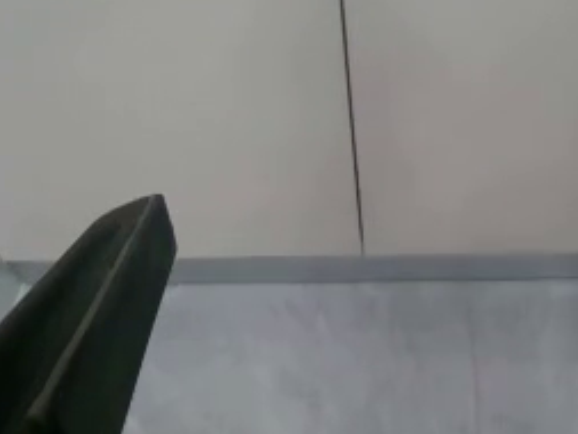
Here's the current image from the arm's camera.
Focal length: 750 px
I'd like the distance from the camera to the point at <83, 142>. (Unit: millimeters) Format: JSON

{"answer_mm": 777}

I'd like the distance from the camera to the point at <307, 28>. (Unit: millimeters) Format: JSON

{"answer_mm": 646}

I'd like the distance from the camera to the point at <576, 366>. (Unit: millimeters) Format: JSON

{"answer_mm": 858}

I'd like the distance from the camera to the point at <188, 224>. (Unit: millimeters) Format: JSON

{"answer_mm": 849}

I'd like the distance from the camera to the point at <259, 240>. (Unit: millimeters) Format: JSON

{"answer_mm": 864}

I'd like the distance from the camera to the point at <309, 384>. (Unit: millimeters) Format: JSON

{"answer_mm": 905}

